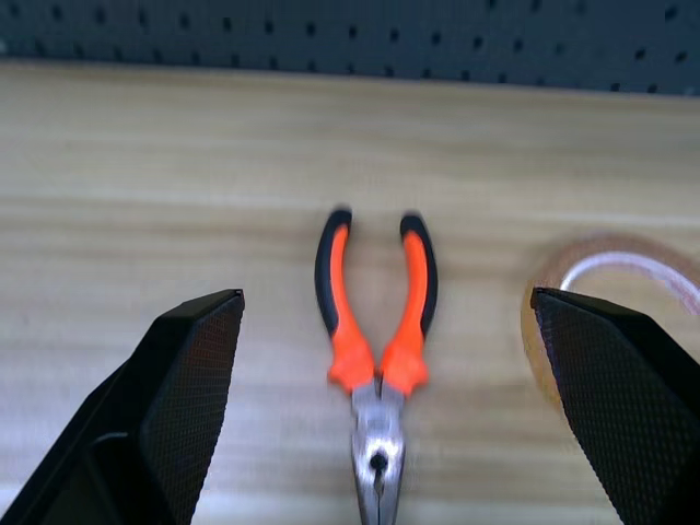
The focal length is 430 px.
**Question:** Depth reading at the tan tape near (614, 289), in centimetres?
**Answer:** Approximately 23.0 centimetres.

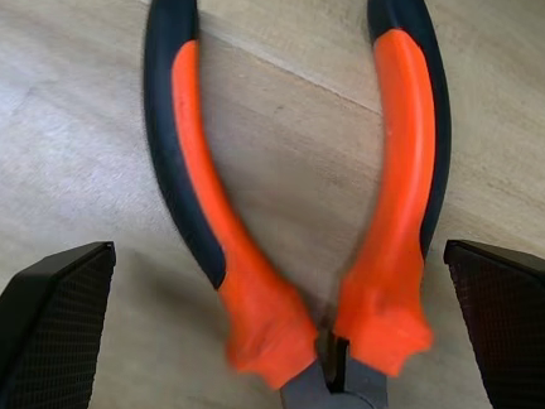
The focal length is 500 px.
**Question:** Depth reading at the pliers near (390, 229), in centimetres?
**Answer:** Approximately 12.0 centimetres.

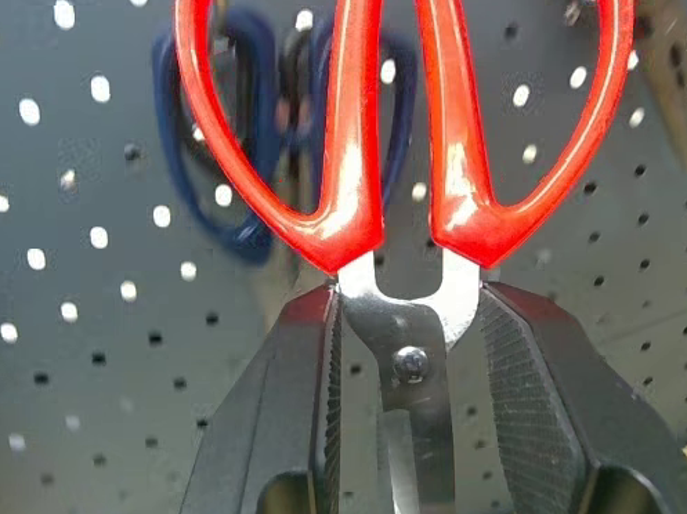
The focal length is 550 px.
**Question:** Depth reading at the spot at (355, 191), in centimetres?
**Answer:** Approximately 9.4 centimetres.

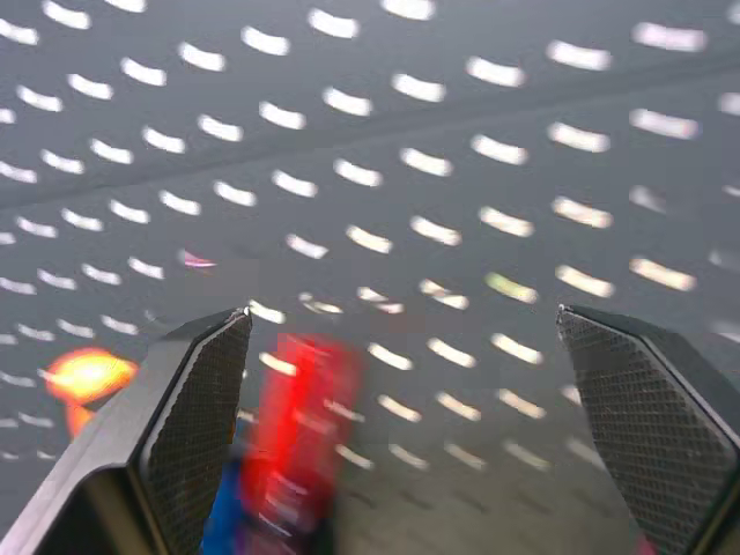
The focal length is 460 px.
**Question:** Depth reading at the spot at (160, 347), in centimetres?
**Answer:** Approximately 7.6 centimetres.

